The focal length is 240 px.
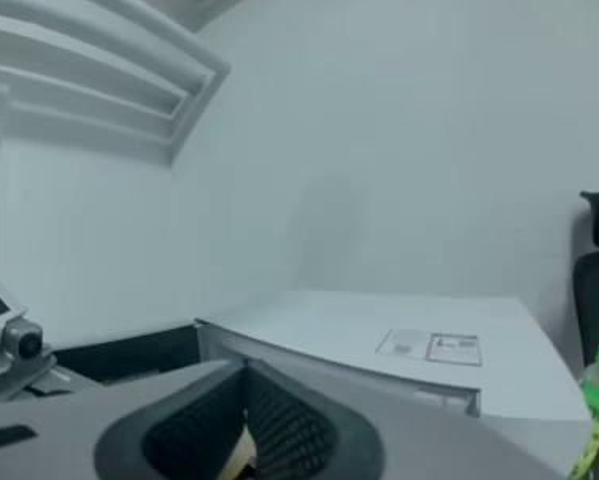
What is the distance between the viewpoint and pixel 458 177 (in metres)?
0.70

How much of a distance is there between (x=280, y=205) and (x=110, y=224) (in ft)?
2.76

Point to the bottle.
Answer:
(598, 404)

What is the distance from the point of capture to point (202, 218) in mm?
1137

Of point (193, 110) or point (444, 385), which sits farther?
point (193, 110)

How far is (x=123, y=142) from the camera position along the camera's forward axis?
1.00m

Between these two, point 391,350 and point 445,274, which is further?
point 445,274

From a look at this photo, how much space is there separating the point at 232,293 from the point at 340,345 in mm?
903

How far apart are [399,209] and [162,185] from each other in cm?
121.1

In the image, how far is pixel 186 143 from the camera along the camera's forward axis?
1.19 m

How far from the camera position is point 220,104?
1.08 metres

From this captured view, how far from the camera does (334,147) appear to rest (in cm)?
85.5

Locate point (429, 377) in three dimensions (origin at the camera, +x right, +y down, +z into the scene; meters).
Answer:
(0.105, 0.105, 0.167)

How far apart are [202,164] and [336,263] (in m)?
0.83

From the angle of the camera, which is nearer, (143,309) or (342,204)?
(342,204)

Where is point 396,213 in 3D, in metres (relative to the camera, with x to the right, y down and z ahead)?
(0.318, -0.084, 0.781)

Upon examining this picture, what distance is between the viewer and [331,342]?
9.81 inches

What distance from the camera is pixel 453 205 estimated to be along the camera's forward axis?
0.71m
